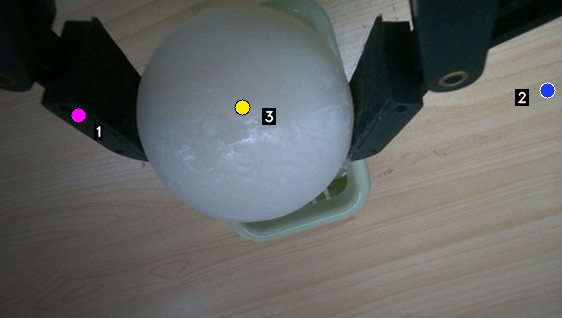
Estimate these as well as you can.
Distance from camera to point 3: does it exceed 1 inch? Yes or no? yes
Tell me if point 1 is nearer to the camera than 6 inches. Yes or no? yes
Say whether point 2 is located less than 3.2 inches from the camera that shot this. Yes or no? no
